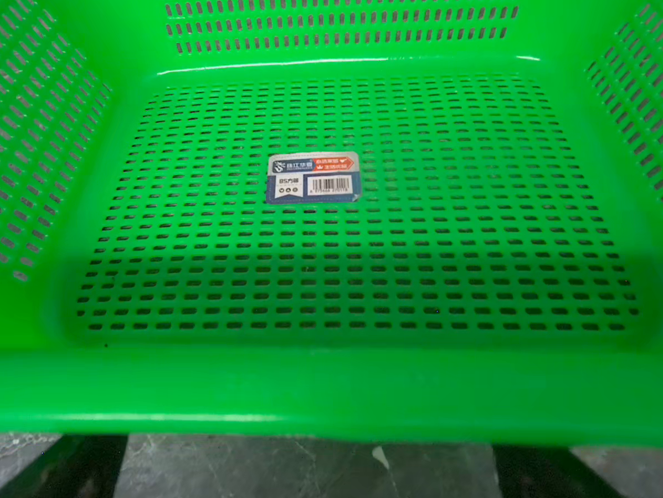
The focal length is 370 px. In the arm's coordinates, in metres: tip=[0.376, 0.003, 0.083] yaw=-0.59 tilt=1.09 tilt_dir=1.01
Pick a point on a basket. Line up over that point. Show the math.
Basket: at (574, 57)
Going straight down, the gripper lands at: (315, 419)
Gap right in the picture ~ 0.154 m
Gap up in the picture ~ 0.186 m
Picture right, in the arm's axes = (cos(yaw), sin(yaw)) = (cos(-0.59), sin(-0.59)) = (0.831, -0.556)
Picture up, in the arm's axes = (-sin(yaw), cos(yaw)) = (0.556, 0.831)
Move = gap right * picture right + gap up * picture up = 0.154 * (0.831, -0.556) + 0.186 * (0.556, 0.831) = (0.231, 0.069) m
Target = tip + move = (0.376, 0.003) + (0.231, 0.069) = (0.607, 0.072) m
Distance to move = sqrt(0.231**2 + 0.069**2) = 0.241 m
Lined up before moving (within 0.02 m)? 0.241 >= 0.02, so no
